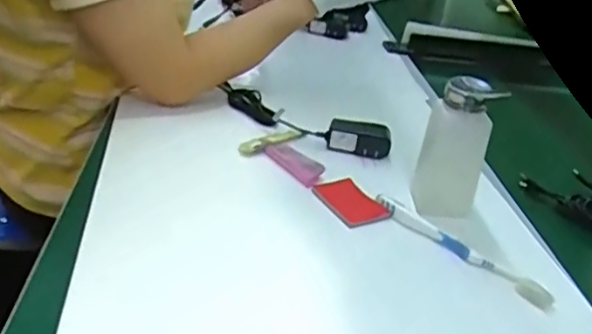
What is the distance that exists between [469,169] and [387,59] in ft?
1.795

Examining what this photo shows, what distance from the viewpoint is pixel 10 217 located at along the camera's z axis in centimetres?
88.5

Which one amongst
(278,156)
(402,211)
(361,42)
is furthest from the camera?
(361,42)

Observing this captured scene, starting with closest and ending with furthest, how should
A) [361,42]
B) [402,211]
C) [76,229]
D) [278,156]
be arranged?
[76,229], [402,211], [278,156], [361,42]

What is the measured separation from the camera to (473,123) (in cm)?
57.9

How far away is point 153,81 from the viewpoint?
0.761 m

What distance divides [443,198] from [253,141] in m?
0.218

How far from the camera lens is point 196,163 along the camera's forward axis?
68.0 centimetres

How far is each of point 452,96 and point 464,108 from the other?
0.056 feet

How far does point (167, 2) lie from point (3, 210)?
1.382 feet

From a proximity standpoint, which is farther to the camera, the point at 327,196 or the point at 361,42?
the point at 361,42

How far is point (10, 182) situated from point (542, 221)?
2.138 feet

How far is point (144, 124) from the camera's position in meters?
0.709

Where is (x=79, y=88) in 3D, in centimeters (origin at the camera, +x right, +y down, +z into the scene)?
(-25.7, -9.3, 72.7)

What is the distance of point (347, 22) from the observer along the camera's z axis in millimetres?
1165

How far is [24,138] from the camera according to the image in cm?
75.6

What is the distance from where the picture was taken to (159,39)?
2.354 ft

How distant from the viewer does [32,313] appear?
1.373 feet

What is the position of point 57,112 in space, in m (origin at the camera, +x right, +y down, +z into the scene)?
(-0.287, -0.066, 0.738)

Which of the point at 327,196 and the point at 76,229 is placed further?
the point at 327,196

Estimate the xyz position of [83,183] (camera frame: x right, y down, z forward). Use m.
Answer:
(-0.201, 0.015, 0.578)

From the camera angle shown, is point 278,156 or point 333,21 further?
point 333,21

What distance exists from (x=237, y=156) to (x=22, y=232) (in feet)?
1.300
